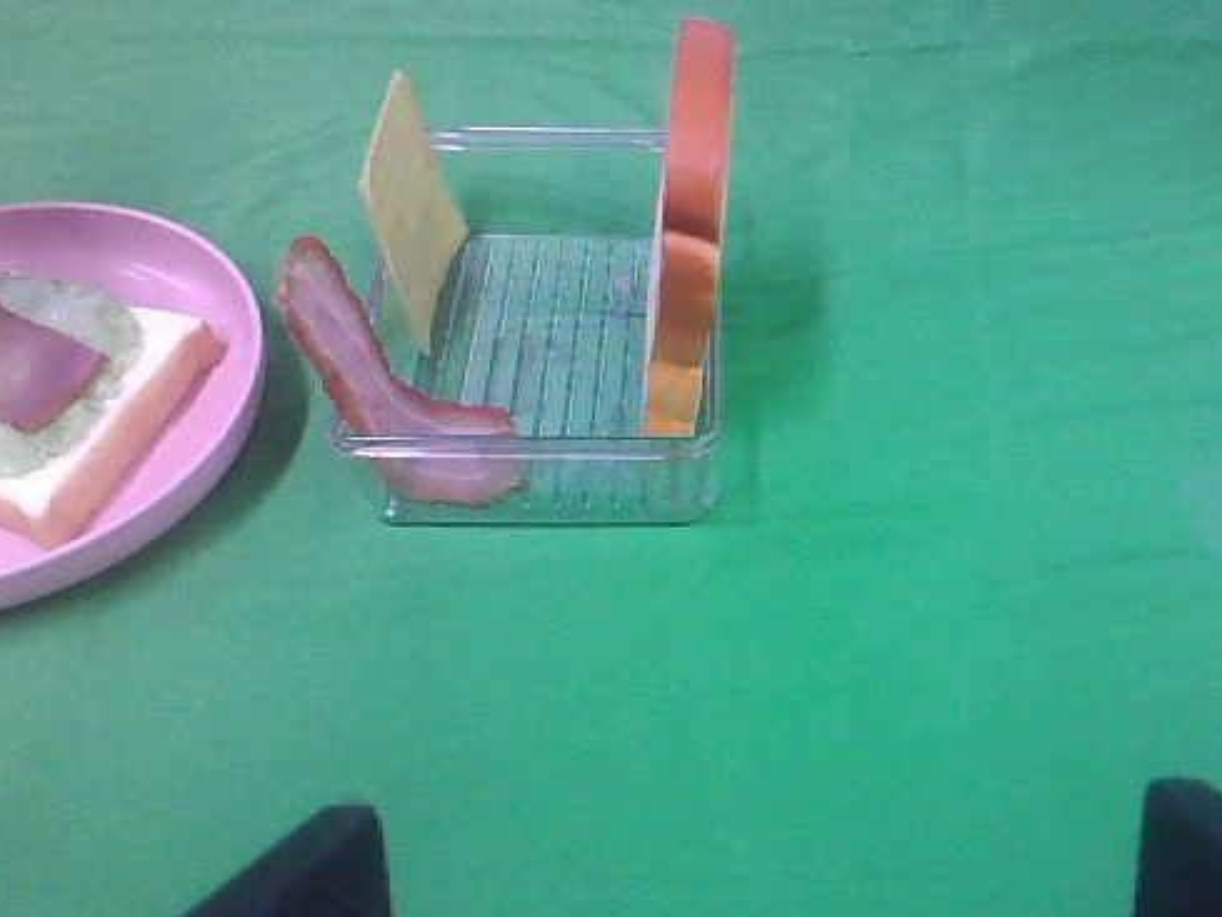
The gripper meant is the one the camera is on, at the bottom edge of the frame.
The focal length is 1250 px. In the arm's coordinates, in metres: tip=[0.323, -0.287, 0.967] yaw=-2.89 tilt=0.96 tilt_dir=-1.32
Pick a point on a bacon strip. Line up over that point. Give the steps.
Bacon strip: at (18, 373)
Spot straight below the gripper: below the image
Offset right in the image ≈ -0.259 m
Offset up in the image ≈ 0.275 m
Image right, in the arm's axes = (cos(yaw), sin(yaw)) = (cos(-2.89), sin(-2.89)) = (-0.969, -0.249)
Image up, in the arm's axes = (-sin(yaw), cos(yaw)) = (0.249, -0.969)
Move = offset right × image right + offset up × image up = -0.259 × (-0.969, -0.249) + 0.275 × (0.249, -0.969) = (0.319, -0.202) m
New position = tip + move = (0.323, -0.287) + (0.319, -0.202) = (0.642, -0.489) m
Length of the move = √(0.319² + (-0.202)²) = 0.378 m
Lined up before the move (within 0.02 m)? 0.378 ≥ 0.02, so no
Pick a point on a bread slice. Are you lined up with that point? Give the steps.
Bread slice: at (46, 505)
Spot straight below the gripper: below the image
Offset right in the image ≈ -0.234 m
Offset up in the image ≈ 0.219 m
Image right, in the arm's axes = (cos(yaw), sin(yaw)) = (cos(-2.89), sin(-2.89)) = (-0.969, -0.249)
Image up, in the arm's axes = (-sin(yaw), cos(yaw)) = (0.249, -0.969)
Move = offset right × image right + offset up × image up = -0.234 × (-0.969, -0.249) + 0.219 × (0.249, -0.969) = (0.281, -0.154) m
New position = tip + move = (0.323, -0.287) + (0.281, -0.154) = (0.604, -0.441) m
Length of the move = √(0.281² + (-0.154)²) = 0.320 m
Lined up (within 0.02 m)? 0.320 ≥ 0.02, so no
